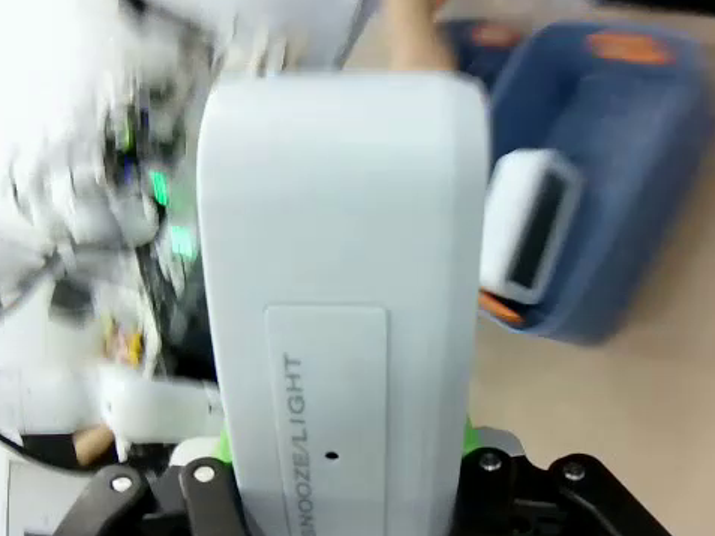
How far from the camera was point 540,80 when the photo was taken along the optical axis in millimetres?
508

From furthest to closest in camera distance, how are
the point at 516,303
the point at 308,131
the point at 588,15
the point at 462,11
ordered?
1. the point at 462,11
2. the point at 588,15
3. the point at 516,303
4. the point at 308,131

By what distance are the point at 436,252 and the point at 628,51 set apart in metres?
0.45

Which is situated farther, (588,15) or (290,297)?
(588,15)

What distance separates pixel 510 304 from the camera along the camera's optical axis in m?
0.49

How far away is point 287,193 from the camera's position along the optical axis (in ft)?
0.27

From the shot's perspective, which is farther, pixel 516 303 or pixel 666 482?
pixel 516 303

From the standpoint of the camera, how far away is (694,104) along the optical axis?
0.36 metres

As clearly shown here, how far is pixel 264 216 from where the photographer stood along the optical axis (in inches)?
3.30

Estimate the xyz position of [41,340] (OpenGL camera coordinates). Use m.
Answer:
(-1.893, -0.445, -2.848)

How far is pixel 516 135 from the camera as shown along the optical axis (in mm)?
523

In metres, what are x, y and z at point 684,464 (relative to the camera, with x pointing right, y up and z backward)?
(0.247, -0.154, -0.342)

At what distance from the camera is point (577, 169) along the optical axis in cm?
51.6

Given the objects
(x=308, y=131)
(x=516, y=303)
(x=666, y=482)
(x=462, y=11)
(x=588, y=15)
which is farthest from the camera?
(x=462, y=11)

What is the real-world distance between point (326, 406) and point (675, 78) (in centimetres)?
46.3

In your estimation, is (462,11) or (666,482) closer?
(666,482)

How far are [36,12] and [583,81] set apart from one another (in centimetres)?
291.8

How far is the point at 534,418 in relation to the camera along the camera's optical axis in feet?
1.55

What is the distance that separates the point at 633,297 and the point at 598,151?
16.0 cm

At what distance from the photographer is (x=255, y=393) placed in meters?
0.10

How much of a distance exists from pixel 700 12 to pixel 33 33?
3.01 m

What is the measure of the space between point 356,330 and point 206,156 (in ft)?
0.12

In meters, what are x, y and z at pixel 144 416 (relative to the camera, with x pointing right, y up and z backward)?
(-0.369, -0.258, -0.866)
